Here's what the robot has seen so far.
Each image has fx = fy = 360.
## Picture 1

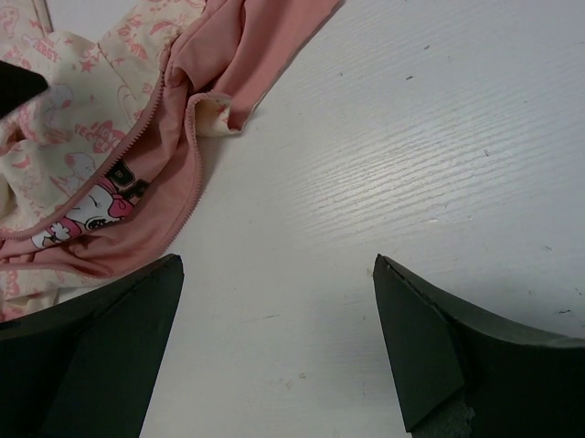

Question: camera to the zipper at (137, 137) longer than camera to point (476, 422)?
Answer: Yes

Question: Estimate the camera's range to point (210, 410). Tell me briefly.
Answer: Maybe 319 mm.

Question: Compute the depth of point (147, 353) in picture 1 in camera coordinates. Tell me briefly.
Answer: Approximately 116 mm.

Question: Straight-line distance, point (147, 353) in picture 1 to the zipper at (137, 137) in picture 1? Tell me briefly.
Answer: My estimate is 256 mm.

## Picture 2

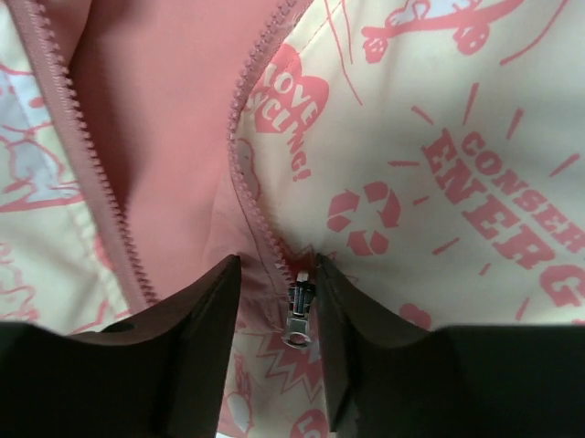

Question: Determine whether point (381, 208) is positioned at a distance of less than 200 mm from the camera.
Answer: Yes

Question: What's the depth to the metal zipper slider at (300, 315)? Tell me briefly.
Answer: Roughly 135 mm.

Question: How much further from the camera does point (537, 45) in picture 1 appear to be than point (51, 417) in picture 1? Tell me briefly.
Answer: It's 141 mm deeper.

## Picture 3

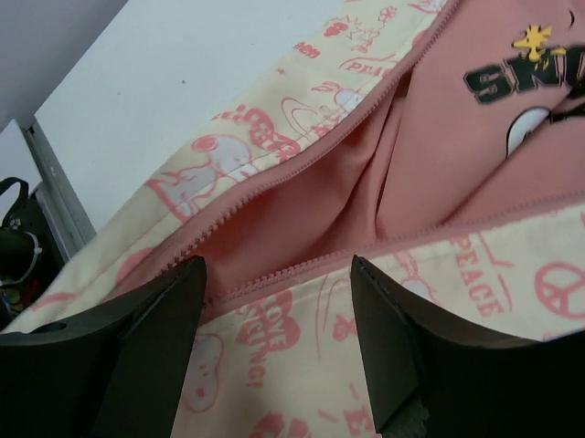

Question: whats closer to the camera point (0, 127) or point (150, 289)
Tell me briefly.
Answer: Going with point (150, 289).

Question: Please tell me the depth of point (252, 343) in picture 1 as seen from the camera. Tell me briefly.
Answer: 301 mm.

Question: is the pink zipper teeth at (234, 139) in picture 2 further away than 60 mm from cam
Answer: Yes

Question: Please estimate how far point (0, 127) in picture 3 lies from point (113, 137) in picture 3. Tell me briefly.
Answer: It comes to 298 mm.

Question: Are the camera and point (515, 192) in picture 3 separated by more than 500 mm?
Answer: No

